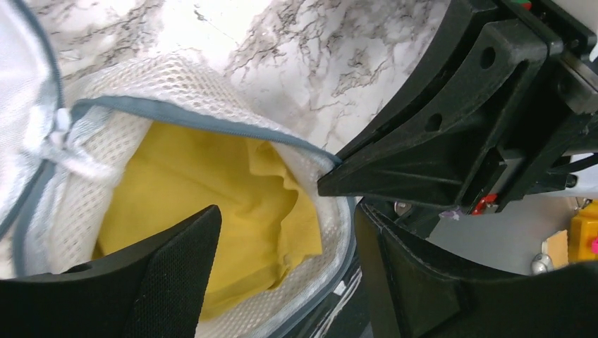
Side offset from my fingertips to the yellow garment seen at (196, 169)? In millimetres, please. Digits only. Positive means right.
-57

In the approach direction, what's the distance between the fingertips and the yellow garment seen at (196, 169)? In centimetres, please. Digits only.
4.1

